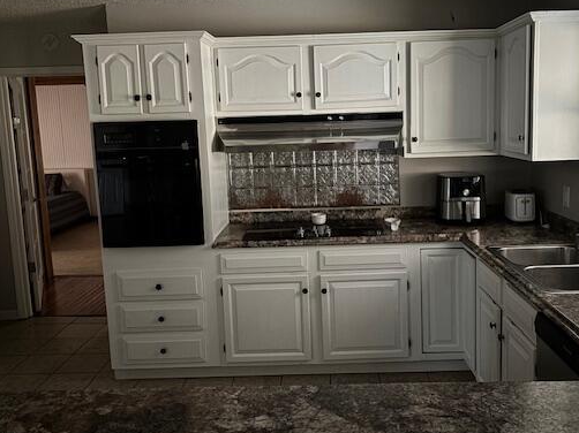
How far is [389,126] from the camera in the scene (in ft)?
11.3

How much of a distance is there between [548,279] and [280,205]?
190cm

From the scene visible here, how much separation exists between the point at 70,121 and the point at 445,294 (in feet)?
26.5

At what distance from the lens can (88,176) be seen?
9.51m

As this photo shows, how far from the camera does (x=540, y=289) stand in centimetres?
216

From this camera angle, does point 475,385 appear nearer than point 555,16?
Yes

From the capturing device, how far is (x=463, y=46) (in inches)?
132

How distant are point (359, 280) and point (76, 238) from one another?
603 cm

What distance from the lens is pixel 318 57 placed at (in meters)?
3.40

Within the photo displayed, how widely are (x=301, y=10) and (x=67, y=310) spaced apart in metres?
3.28

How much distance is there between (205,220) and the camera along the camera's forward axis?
332 cm

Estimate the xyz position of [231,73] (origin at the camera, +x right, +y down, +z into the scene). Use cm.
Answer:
(-37, -91, 343)

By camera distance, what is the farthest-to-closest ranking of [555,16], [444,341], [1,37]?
[1,37]
[444,341]
[555,16]

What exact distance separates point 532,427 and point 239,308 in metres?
2.47

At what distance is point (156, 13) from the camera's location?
3737 mm

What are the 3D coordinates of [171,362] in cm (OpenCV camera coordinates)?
(-74, 91, 351)

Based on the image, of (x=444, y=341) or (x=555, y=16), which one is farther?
(x=444, y=341)

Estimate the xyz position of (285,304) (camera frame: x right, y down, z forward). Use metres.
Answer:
(-0.02, 0.54, 3.37)

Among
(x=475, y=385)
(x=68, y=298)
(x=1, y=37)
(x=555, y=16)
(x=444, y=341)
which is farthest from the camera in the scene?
(x=68, y=298)

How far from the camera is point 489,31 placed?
3320 mm

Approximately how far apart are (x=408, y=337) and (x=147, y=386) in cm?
164

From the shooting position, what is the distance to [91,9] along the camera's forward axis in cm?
391
